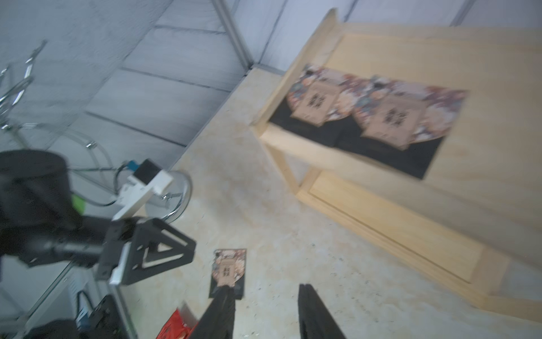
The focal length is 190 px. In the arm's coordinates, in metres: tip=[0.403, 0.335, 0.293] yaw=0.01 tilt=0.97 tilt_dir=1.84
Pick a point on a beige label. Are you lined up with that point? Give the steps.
Beige label: at (399, 111)
Going straight down, the gripper lands at: (324, 283)
Error right in the picture ≈ 0.103 m
Error up in the picture ≈ 0.132 m
Picture right, in the arm's axes = (cos(yaw), sin(yaw)) = (cos(0.01), sin(0.01)) = (1.000, 0.010)
Picture up, in the arm's axes = (-sin(yaw), cos(yaw)) = (-0.010, 1.000)
Move = error right × picture right + error up × picture up = 0.103 × (1.000, 0.010) + 0.132 × (-0.010, 1.000) = (0.102, 0.133) m
New position = tip + move = (0.403, 0.335) + (0.102, 0.133) = (0.505, 0.468) m
Length of the move = √(0.102² + 0.133²) = 0.168 m
Lined up (within 0.02 m)? 0.168 ≥ 0.02, so no
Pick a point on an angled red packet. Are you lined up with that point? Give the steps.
Angled red packet: at (174, 324)
Going straight down, the gripper lands at: (324, 283)
Error right in the picture ≈ -0.299 m
Error up in the picture ≈ -0.070 m
Picture right, in the arm's axes = (cos(yaw), sin(yaw)) = (cos(0.01), sin(0.01)) = (1.000, 0.010)
Picture up, in the arm's axes = (-sin(yaw), cos(yaw)) = (-0.010, 1.000)
Move = error right × picture right + error up × picture up = -0.299 × (1.000, 0.010) + (-0.070) × (-0.010, 1.000) = (-0.298, -0.073) m
New position = tip + move = (0.403, 0.335) + (-0.298, -0.073) = (0.105, 0.262) m
Length of the move = √((-0.298)² + (-0.073)²) = 0.307 m
Lined up (within 0.02 m)? 0.307 ≥ 0.02, so no
